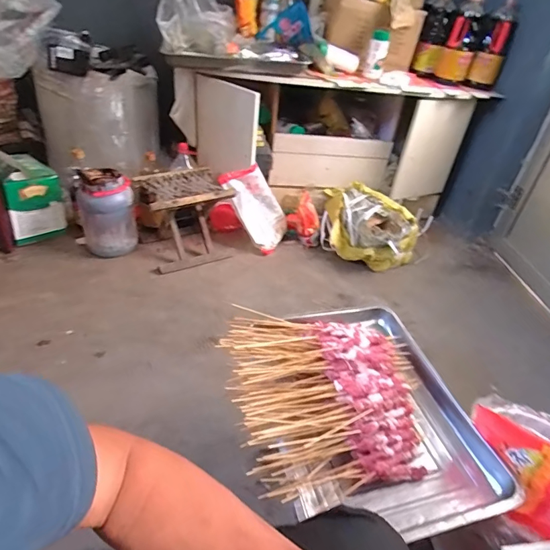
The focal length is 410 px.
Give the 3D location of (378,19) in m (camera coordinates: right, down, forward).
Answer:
(0.351, -0.865, 1.374)

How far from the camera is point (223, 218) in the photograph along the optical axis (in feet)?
5.219

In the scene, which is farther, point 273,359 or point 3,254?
point 3,254

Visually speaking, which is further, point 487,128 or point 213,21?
point 487,128

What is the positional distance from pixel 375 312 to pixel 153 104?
1.115 meters

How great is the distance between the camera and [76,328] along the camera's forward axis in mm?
1116

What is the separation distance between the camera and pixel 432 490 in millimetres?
608

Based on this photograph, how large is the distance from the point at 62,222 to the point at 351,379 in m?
1.192

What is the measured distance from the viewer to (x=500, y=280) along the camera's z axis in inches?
56.42

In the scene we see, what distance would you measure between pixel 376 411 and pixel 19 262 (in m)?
1.208

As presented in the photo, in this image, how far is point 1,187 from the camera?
122.2cm

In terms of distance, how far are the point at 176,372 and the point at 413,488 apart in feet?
2.105

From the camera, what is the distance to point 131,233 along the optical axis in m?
1.365

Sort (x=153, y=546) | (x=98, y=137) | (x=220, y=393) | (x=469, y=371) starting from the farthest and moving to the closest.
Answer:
(x=98, y=137)
(x=469, y=371)
(x=220, y=393)
(x=153, y=546)

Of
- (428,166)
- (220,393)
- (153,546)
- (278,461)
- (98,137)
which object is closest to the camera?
(153,546)

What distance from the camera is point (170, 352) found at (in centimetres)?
109.5

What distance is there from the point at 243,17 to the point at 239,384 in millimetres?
1347

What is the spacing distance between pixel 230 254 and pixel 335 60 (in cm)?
76.4

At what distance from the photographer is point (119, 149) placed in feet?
4.651

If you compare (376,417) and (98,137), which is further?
(98,137)

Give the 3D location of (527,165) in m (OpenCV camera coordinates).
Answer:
(0.925, -0.402, 1.484)

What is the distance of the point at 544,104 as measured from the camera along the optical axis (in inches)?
54.17

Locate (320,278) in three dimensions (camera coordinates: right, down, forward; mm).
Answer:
(161, 11, 1424)
